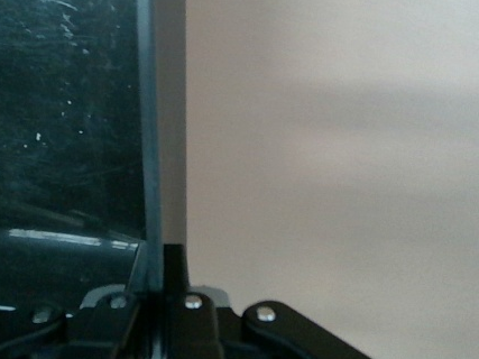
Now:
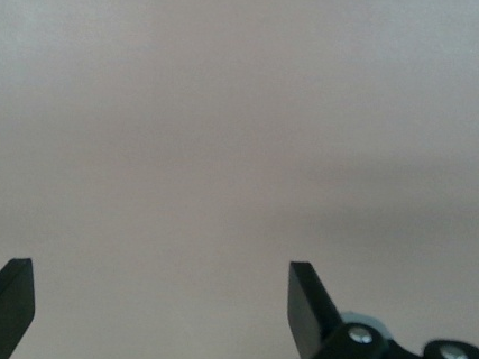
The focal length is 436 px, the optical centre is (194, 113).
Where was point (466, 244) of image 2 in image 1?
out of view
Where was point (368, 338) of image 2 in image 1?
on the gripper
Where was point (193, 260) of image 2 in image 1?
out of view
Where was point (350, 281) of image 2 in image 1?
out of view
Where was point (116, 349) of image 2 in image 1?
out of view
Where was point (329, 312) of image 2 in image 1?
on the gripper
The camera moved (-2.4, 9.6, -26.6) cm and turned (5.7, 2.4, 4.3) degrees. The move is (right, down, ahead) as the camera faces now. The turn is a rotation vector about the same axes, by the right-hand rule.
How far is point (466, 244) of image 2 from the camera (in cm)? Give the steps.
In image 1: out of view, so can't triangulate
Depth ≈ 60.4 cm
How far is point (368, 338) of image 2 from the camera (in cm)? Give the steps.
In image 1: it moves with the camera, so can't triangulate
Depth ≈ 10.2 cm
